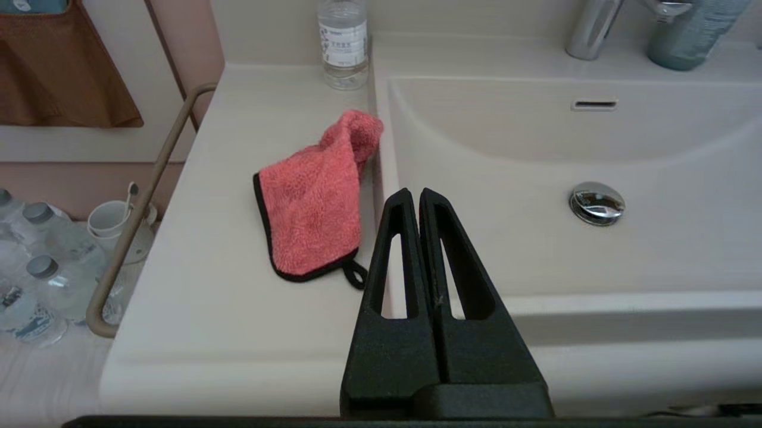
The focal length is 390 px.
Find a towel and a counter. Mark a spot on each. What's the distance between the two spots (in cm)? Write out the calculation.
Towel: pixel (312, 199), depth ≈ 34.8 cm
Counter: pixel (208, 297), depth ≈ 34.6 cm
Gap across the image ≈ 12.9 cm
Depth gap = 34.8 - 34.6 = 0.2 cm
Total distance = sqrt(gap across the image^2 + depth gap^2) = sqrt(12.9^2 + 0.2^2) = 12.9 cm
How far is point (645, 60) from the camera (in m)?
0.578
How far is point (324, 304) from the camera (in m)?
0.350
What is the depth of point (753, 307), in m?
0.298
